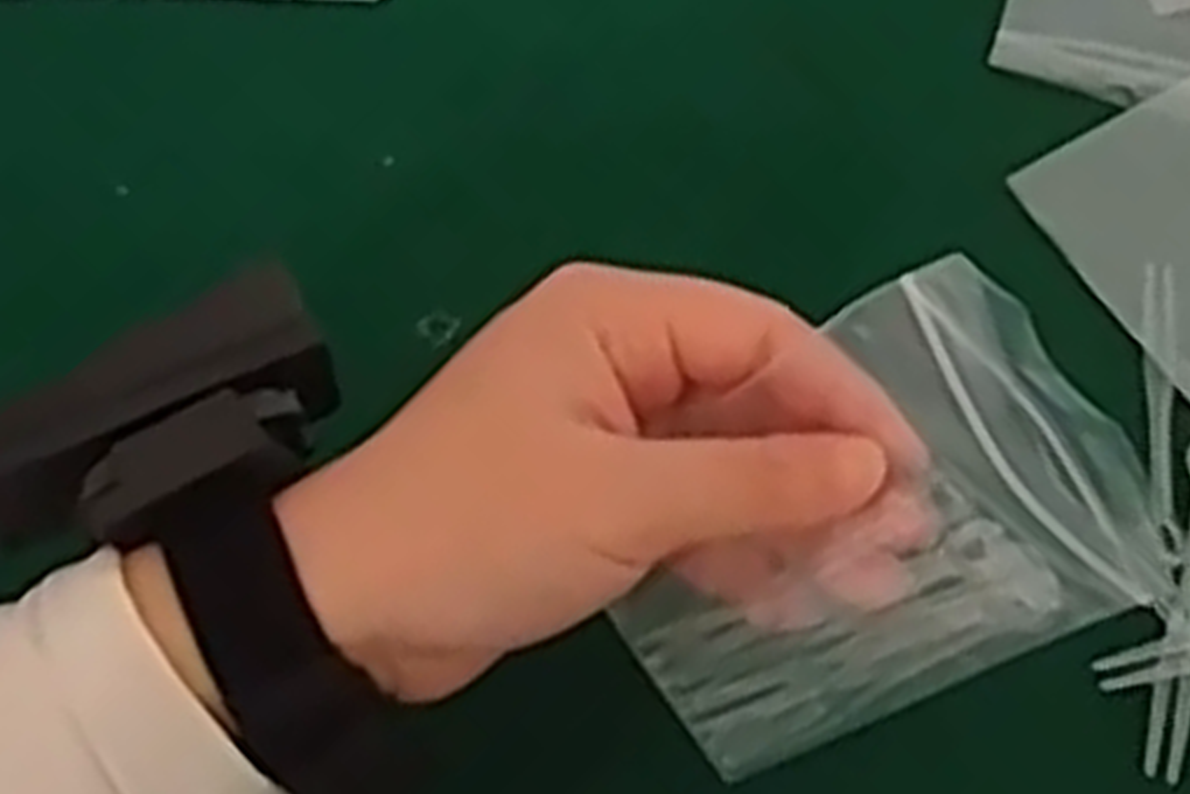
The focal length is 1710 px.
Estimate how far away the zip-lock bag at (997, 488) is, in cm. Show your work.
Edges: (616, 631), (1117, 425)
Physical size: about 11.0 cm
Size in pixels = sqrt((1117 - 616)^2 + (631 - 425)^2) = 542 px
Distance from the camera = focal length * physical size / size in pixels = 1710 * 11.0 / 542 = 34.7 cm
